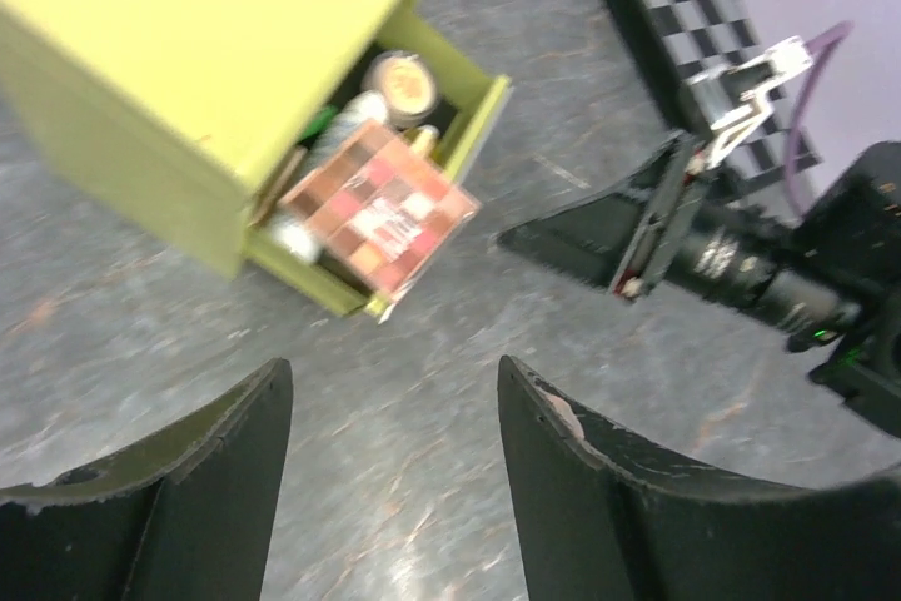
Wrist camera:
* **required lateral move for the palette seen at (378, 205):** Left
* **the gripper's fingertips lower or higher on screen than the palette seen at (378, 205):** Lower
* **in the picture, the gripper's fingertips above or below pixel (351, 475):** Above
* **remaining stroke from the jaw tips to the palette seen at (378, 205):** 22 cm
